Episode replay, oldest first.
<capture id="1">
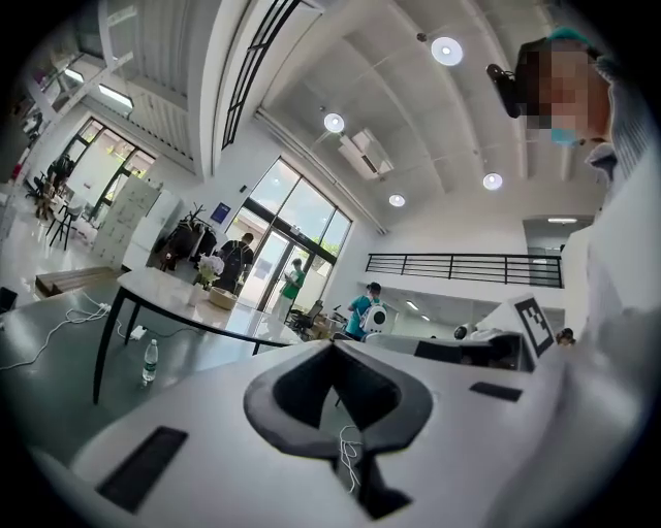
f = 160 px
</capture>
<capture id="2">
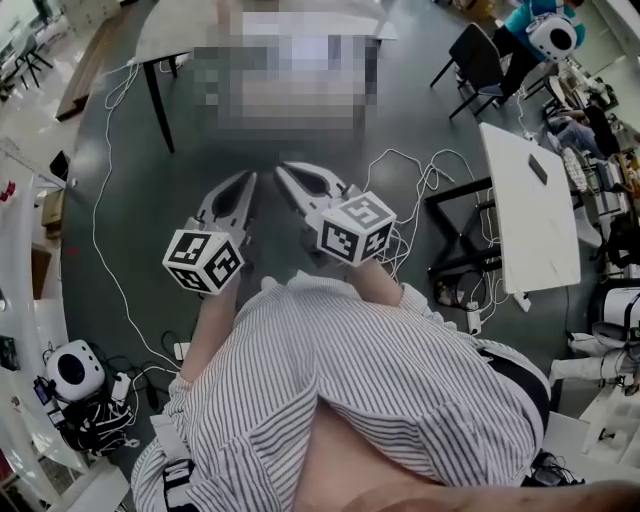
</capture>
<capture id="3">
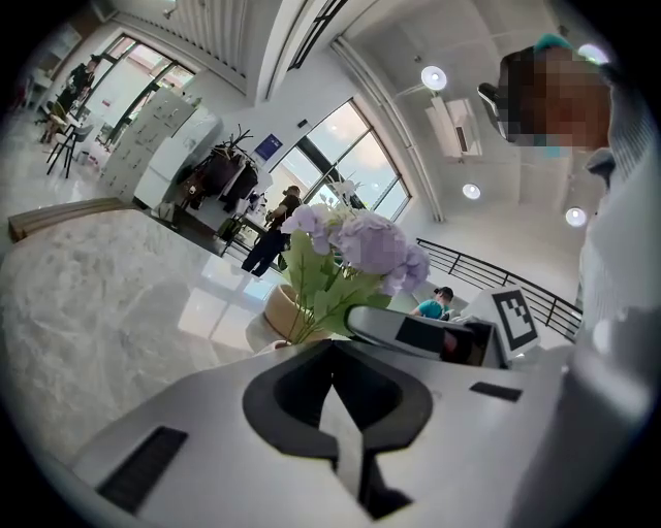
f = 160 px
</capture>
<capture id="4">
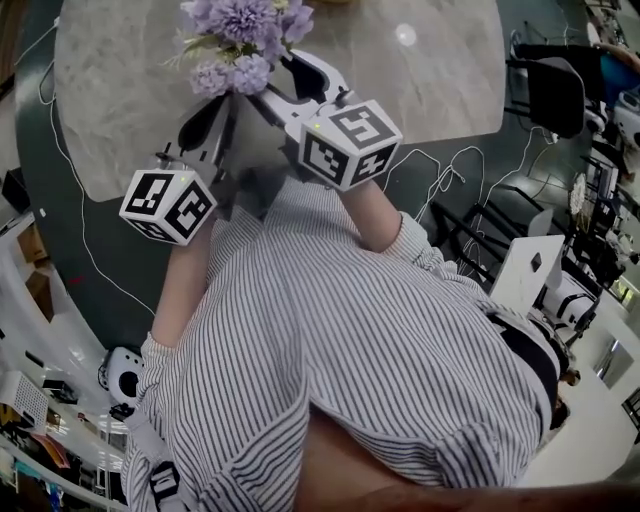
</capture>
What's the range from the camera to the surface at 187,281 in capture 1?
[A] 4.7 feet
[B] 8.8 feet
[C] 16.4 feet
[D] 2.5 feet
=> B
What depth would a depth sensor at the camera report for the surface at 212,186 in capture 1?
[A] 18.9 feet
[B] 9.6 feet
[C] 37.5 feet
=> B
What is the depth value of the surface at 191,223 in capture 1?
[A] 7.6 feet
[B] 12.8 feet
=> A
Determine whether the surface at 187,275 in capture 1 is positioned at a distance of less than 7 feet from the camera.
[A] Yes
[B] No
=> B
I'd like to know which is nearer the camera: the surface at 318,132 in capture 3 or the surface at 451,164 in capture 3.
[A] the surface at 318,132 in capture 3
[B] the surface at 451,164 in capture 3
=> A
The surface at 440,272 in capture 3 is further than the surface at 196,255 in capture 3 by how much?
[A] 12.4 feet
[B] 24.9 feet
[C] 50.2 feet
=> A
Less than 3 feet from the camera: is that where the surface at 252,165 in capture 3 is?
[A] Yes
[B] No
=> B
